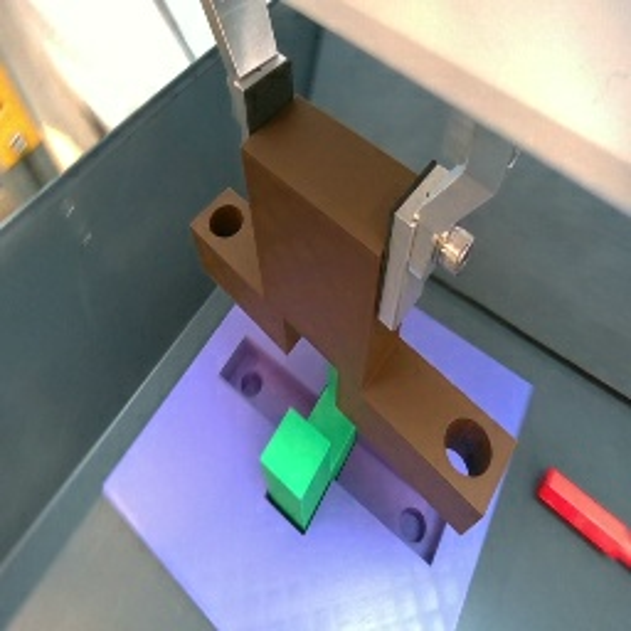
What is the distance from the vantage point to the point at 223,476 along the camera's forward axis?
0.883 feet

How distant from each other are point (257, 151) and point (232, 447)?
188 millimetres

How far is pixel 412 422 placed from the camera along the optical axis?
6.55 inches

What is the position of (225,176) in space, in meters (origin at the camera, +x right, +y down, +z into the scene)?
(-0.083, -0.105, 0.386)

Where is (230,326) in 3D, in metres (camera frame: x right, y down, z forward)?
(-0.065, 0.007, 0.323)

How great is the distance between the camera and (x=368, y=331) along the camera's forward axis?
14.0 cm

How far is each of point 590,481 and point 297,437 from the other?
0.26m

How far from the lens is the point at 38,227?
10.52 inches

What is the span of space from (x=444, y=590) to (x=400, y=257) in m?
0.20

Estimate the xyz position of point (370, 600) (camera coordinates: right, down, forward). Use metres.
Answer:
(0.038, 0.132, 0.235)

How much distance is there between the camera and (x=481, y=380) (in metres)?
0.30

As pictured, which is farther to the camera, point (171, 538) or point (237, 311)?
point (237, 311)

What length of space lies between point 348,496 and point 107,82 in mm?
302

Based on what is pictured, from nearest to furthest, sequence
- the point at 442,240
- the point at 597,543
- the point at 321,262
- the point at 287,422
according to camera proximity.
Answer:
the point at 442,240, the point at 321,262, the point at 287,422, the point at 597,543

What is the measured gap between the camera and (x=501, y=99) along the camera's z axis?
2.58 inches

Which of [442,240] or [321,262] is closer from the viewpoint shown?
[442,240]

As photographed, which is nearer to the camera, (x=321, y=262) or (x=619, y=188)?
(x=619, y=188)

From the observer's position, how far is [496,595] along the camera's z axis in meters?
0.28

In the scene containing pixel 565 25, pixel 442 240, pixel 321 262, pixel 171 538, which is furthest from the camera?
pixel 171 538

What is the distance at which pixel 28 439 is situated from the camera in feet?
0.95

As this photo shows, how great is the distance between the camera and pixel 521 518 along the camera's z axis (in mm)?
303

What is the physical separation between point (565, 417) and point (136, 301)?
1.276ft

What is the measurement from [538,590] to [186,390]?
288mm
